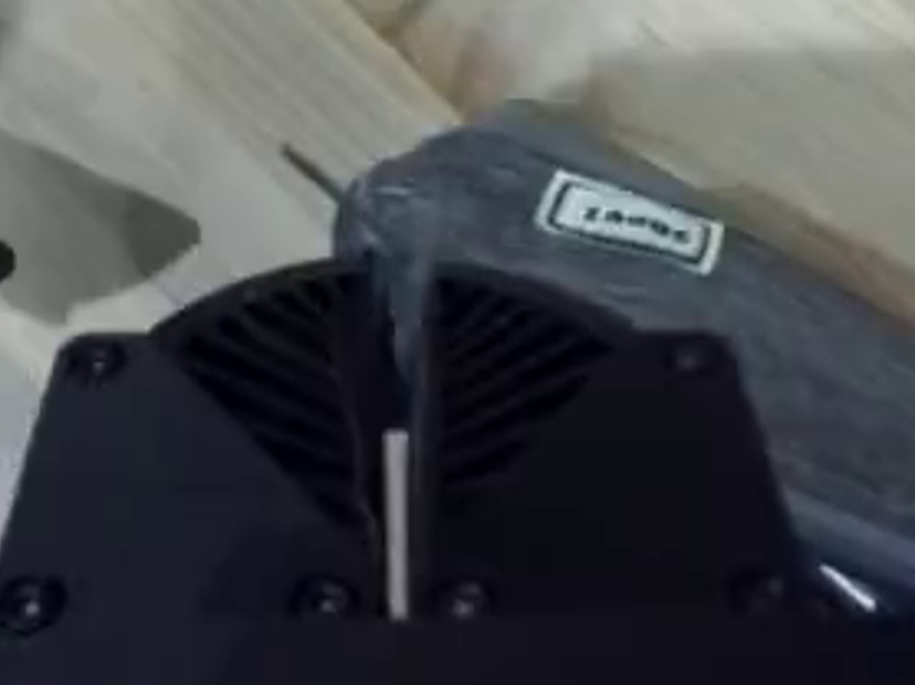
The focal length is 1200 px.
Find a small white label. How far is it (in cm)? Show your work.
Position in the image: (590, 209)
Endpoints: (544, 198), (719, 245)
Span in pixels = sqrt((719 - 544)**2 + (245 - 198)**2) = 181 px
Real span ~ 3.7 cm
Depth = focal length * real span / span in pixels = 1200 * 3.7 / 181 = 24.5 cm
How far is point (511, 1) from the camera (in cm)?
30.3
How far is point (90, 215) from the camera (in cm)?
33.3
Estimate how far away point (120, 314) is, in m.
0.332
